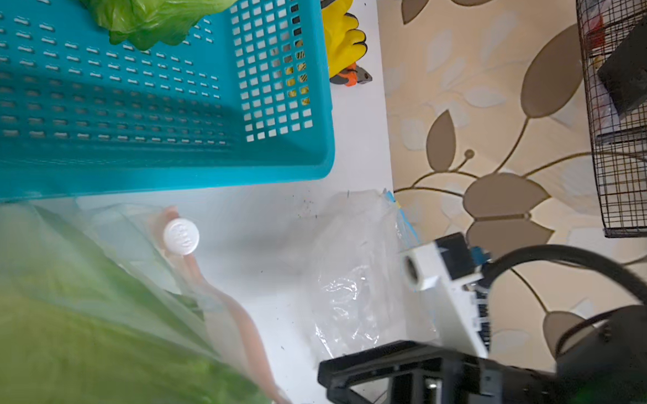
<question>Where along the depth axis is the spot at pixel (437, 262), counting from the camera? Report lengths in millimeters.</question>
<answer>265 mm</answer>
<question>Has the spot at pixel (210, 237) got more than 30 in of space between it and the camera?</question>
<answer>no</answer>
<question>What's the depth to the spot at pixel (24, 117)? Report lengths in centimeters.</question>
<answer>23.4 cm</answer>
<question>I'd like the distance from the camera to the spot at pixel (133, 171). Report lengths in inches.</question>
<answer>7.7 in</answer>
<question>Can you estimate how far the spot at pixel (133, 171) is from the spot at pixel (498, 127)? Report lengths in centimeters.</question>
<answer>66.2 cm</answer>
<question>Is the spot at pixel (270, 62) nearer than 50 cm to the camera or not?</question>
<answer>yes</answer>
